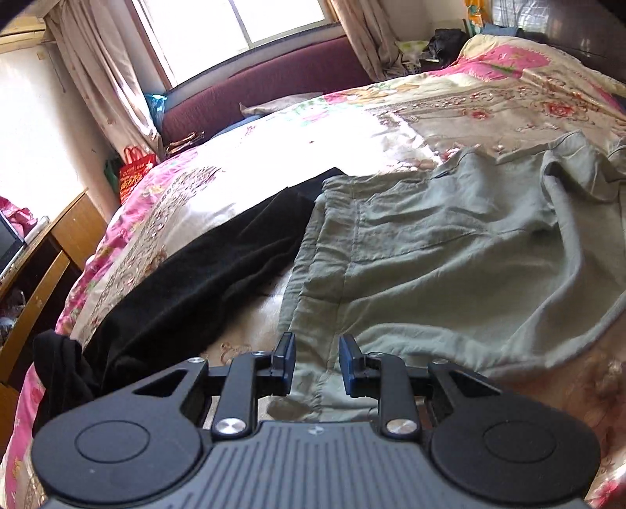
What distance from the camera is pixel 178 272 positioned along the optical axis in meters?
0.34

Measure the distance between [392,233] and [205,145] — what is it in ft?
3.57

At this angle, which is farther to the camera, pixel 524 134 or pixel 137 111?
pixel 137 111

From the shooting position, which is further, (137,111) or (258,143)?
(137,111)

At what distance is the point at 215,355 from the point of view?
0.27 metres

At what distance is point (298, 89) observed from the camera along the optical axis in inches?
69.64

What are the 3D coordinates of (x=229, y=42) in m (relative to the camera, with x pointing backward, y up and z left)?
(-1.681, 1.795, 0.673)

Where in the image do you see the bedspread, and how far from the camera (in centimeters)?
(488, 105), 57.1 centimeters

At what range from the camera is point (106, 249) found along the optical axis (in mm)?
625

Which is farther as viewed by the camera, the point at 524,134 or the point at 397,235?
the point at 524,134

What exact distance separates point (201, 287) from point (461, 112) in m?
0.68

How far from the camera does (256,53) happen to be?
1705 mm

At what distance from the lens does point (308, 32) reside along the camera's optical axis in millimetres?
1635

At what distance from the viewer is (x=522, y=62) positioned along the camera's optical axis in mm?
603

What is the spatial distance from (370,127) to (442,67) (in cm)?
115.3

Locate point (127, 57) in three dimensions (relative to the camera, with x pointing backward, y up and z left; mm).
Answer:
(-1419, 1657, 1452)

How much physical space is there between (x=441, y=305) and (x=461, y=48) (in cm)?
169.2

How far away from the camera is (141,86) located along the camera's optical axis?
64.94 inches

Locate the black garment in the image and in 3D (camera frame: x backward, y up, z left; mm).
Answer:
[195,274], at (-341, -1, 149)

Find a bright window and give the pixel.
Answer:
(243, 23)

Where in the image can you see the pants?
(449,266)
